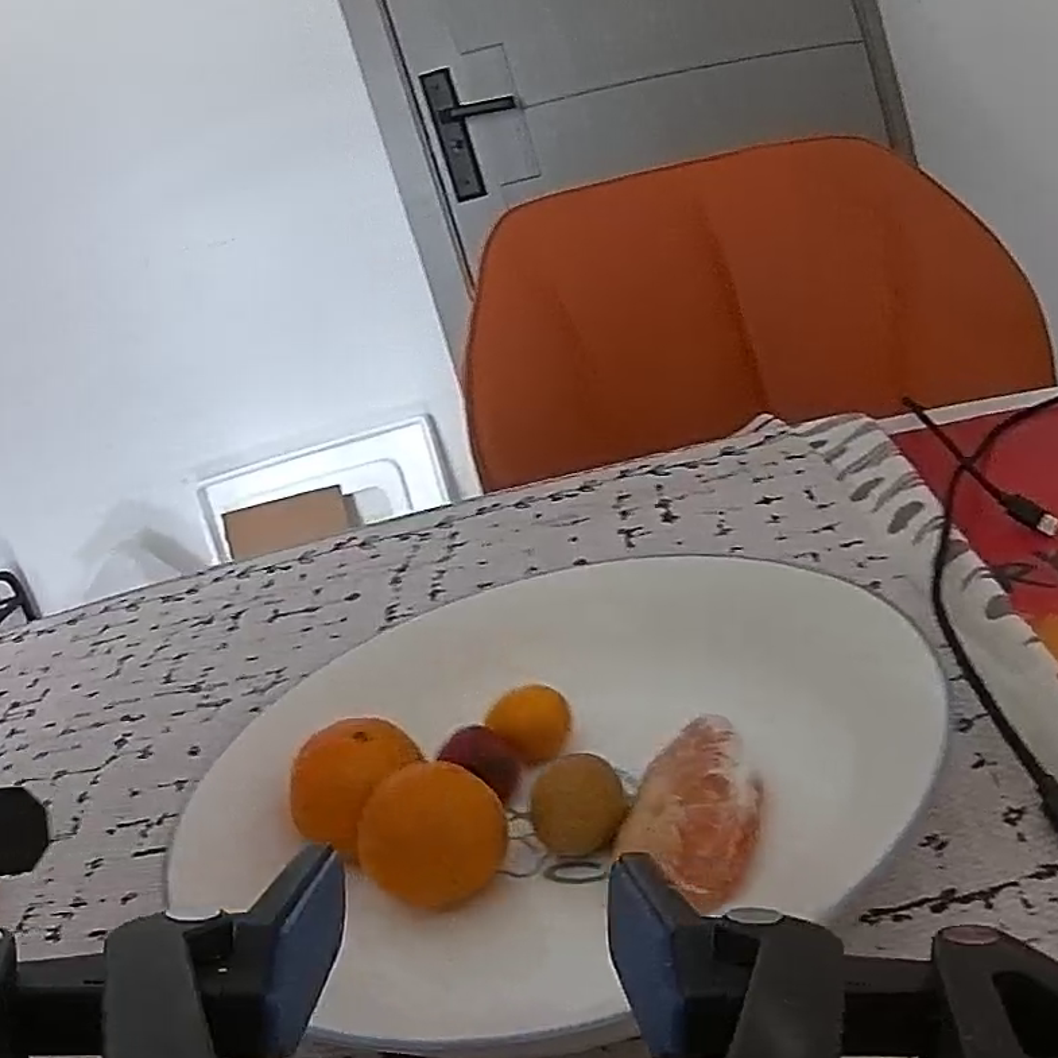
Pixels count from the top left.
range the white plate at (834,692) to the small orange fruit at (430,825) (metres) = 0.114
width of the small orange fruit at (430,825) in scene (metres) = 0.037
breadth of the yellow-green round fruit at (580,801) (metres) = 0.025
